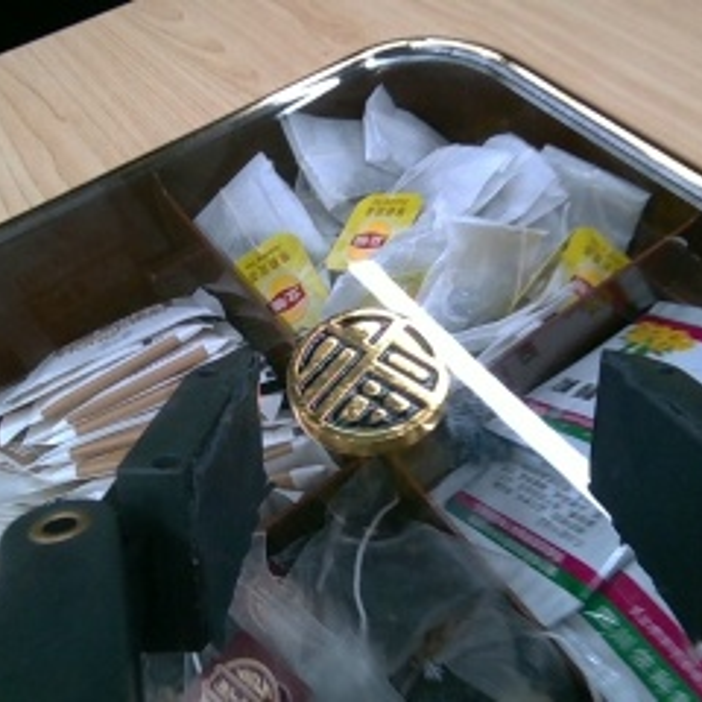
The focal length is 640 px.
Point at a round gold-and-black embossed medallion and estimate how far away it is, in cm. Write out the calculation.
Pixel: (367, 372)
Edge pixels: (288, 383), (446, 383)
Span in the image = 446 - 288 = 158 px
True span ≈ 3.2 cm
Distance from the camera = focal length · true span / span in the image = 640 · 3.2 / 158 = 13.0 cm
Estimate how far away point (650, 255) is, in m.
0.186
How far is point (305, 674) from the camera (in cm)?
11.9
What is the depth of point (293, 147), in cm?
22.3
